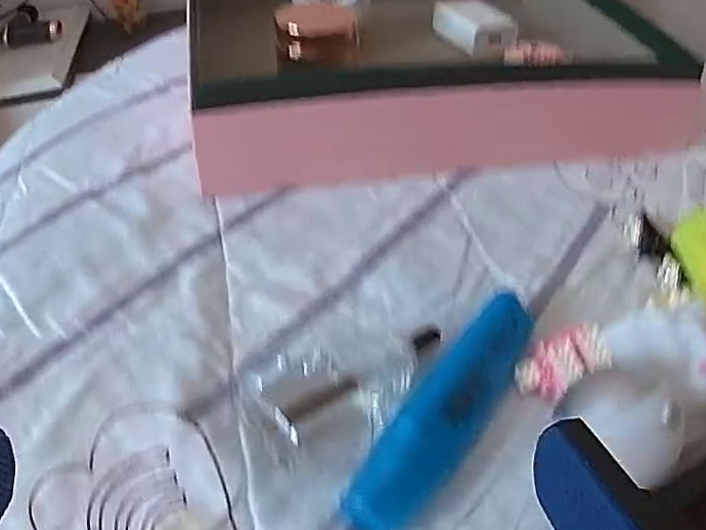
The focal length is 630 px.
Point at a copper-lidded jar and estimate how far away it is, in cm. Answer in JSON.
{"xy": [314, 33], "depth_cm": 31.2}
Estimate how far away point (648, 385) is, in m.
0.155
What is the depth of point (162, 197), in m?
0.299
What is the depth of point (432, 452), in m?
0.176
